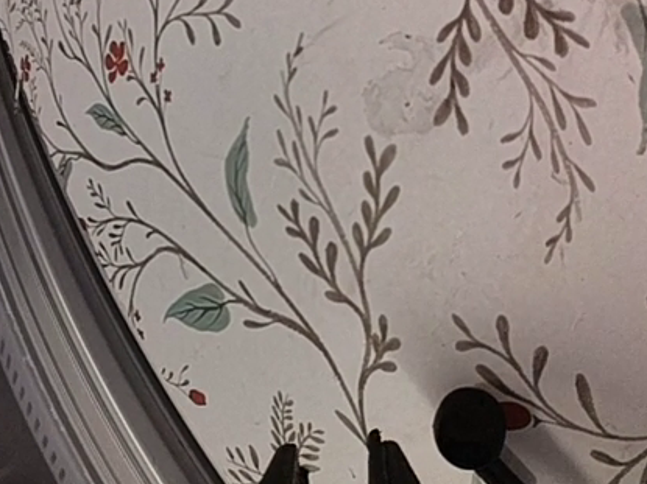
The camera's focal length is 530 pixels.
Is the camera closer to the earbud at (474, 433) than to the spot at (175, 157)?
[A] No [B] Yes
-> B
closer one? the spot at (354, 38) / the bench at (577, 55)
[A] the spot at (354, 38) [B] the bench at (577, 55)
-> B
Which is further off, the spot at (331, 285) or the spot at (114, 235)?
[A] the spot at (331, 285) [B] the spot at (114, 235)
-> B
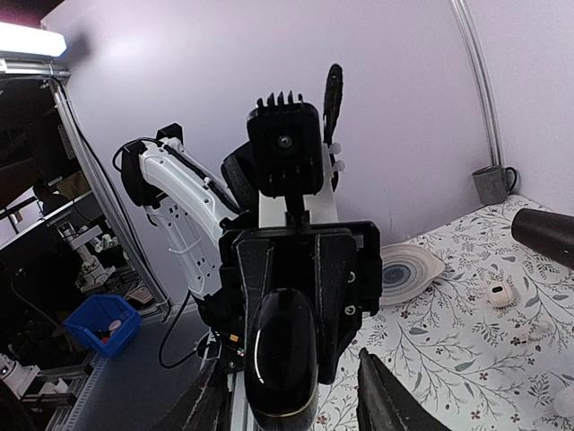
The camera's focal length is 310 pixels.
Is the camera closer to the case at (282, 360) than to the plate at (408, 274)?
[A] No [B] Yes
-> B
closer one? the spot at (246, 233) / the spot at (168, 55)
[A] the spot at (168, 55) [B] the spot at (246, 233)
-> B
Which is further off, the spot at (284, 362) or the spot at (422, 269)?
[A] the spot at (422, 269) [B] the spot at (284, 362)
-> A
